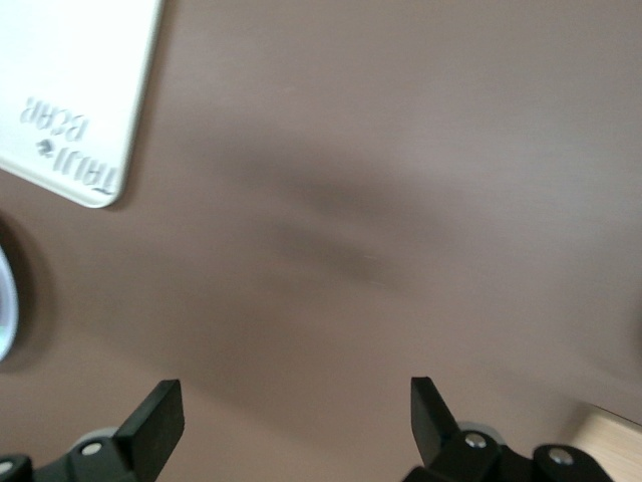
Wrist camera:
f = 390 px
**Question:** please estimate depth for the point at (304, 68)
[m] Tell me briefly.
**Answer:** Estimated at 0.330 m.

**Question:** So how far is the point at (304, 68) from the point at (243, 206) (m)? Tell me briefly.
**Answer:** About 0.134 m apart.

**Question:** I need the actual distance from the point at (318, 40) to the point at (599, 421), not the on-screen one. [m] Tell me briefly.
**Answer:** Roughly 0.387 m.

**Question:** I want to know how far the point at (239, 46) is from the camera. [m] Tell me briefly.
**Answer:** 0.341 m from the camera.

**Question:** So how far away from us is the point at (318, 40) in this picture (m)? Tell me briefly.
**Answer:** Around 0.323 m.

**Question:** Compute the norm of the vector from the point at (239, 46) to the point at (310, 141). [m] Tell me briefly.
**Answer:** Roughly 0.106 m in a straight line.

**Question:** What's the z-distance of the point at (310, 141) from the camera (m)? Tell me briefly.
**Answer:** It's roughly 0.339 m from the lens.

